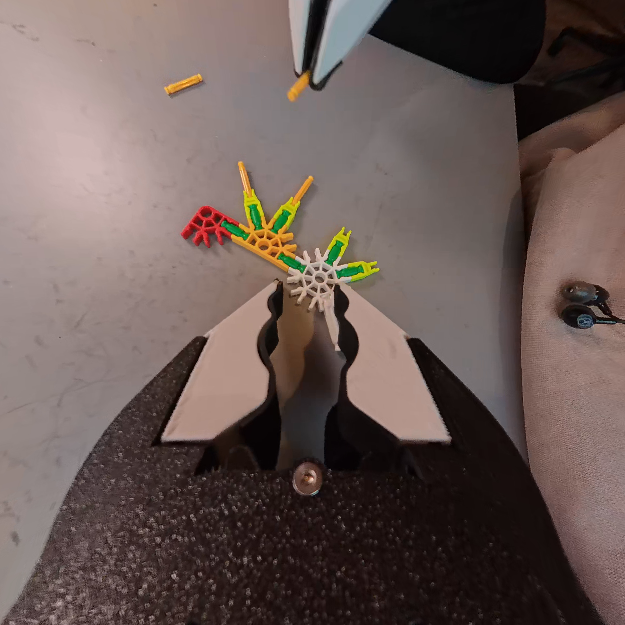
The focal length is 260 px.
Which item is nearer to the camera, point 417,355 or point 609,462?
point 417,355

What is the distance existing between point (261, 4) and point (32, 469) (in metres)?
0.33

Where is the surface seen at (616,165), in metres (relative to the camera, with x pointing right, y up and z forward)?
(0.177, 0.086, 0.153)

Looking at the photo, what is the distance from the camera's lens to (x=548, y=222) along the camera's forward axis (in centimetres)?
16.5

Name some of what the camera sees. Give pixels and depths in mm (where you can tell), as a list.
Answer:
- thin white rod (330,319)
- white snowflake-shaped plastic connector (316,278): 159 mm
- grey worktop (101,169): 154 mm

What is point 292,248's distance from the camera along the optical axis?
6.15 inches

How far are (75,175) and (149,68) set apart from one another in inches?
3.55

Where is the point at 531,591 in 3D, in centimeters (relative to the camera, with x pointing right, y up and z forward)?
(3.3, -4.2, 3.9)

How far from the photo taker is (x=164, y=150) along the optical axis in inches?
6.42

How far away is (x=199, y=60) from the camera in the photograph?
18.1 centimetres

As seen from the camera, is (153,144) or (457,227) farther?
(457,227)

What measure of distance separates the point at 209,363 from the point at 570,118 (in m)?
0.33

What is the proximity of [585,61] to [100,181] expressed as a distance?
2.23 meters

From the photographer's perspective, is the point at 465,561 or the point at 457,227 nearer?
the point at 465,561

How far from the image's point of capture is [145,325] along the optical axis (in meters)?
0.14

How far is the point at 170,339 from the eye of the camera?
140 mm

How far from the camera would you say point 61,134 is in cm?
15.5

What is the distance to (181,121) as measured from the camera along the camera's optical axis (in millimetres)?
169
